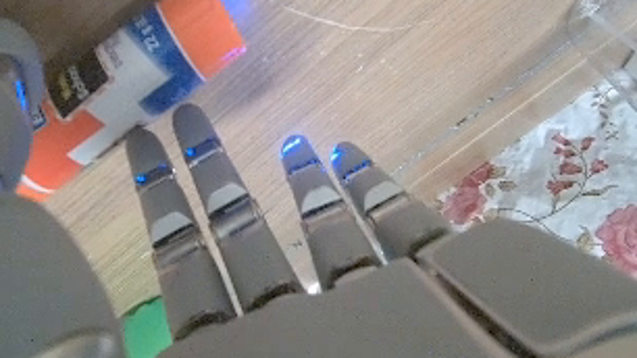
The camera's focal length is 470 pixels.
**Checking: how far is the white label from my camera right now (mm)?**
132

**camera to point (128, 238) distance pls
(in mm)**
265

**Of the two, point (321, 105) and point (309, 40), which one is farther back?**
point (321, 105)

